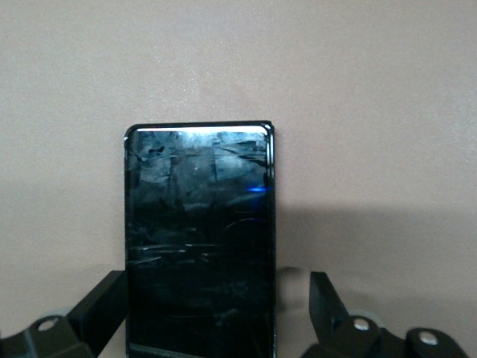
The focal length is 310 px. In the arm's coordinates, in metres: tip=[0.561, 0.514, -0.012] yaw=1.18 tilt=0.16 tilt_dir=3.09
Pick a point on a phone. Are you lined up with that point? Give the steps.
Phone: at (201, 233)
Where the gripper would land: (221, 279)
Offset right in the image ≈ -0.006 m
Offset up in the image ≈ 0.029 m
Image right, in the arm's axes = (cos(yaw), sin(yaw)) = (cos(1.18), sin(1.18)) = (0.381, 0.925)
Image up, in the arm's axes = (-sin(yaw), cos(yaw)) = (-0.925, 0.381)
Move = offset right × image right + offset up × image up = -0.006 × (0.381, 0.925) + 0.029 × (-0.925, 0.381) = (-0.029, 0.005) m
New position = tip + move = (0.561, 0.514) + (-0.029, 0.005) = (0.532, 0.519) m
Length of the move = √((-0.029)² + 0.005²) = 0.029 m
Lined up (within 0.02 m)? 0.029 ≥ 0.02, so no
